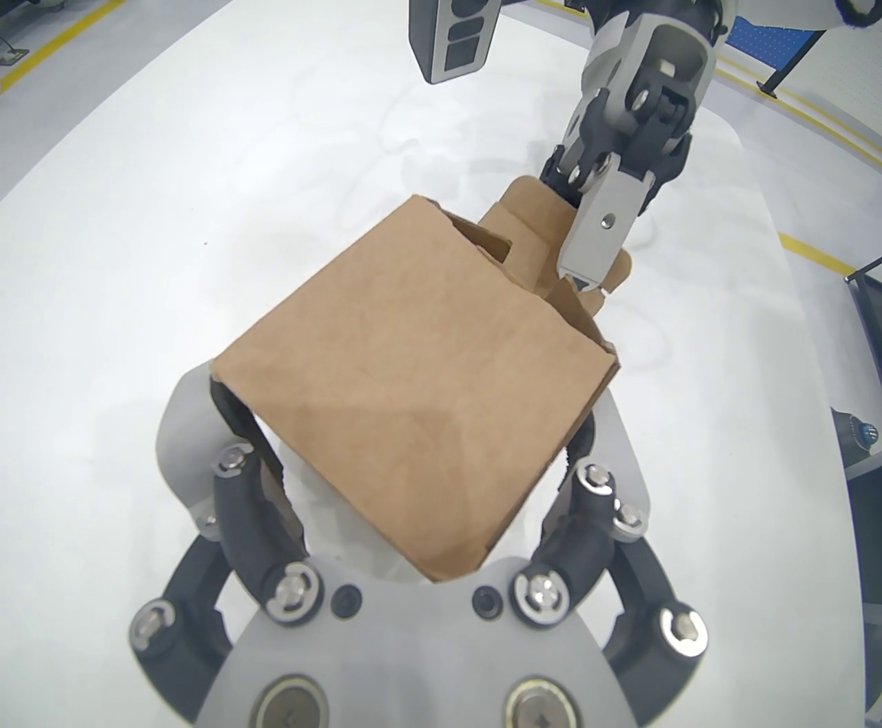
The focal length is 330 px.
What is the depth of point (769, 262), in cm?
28.5
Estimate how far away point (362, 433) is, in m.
0.081
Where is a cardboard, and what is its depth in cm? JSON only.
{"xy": [430, 380], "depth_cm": 9.0}
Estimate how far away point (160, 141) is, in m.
0.202
